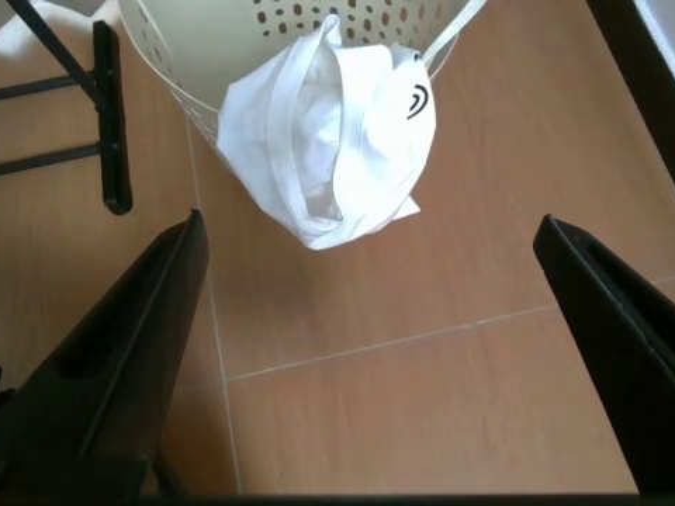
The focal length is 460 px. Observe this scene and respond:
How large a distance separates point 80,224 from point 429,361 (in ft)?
2.093

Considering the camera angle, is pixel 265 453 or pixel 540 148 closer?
pixel 265 453

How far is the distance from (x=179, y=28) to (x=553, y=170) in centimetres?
65.5

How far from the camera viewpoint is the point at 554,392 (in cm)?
69.8

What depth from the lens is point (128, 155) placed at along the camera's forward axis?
2.749 feet

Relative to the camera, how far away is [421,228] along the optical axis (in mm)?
783

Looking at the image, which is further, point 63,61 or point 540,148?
point 540,148

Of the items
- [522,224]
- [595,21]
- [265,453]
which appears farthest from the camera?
[595,21]

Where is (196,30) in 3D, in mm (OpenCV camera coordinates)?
(-213, -338, 693)

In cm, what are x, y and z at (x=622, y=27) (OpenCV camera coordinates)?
(53.8, -42.6, 85.5)

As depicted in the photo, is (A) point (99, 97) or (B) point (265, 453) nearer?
(B) point (265, 453)

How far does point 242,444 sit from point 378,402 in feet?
0.700

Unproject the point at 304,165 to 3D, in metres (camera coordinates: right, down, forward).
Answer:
(-0.033, -0.090, 0.473)

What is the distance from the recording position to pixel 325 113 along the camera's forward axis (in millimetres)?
447

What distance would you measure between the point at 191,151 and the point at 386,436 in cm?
59.2

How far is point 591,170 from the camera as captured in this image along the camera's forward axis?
0.812m

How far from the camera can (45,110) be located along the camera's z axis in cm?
87.3

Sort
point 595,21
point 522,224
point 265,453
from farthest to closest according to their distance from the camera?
point 595,21
point 522,224
point 265,453

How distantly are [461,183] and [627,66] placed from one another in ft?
1.343

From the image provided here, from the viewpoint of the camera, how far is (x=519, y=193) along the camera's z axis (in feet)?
2.625

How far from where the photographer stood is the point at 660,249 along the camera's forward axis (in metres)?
0.767

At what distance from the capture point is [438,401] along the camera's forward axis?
69.6 cm

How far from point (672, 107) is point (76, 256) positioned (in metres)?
1.056
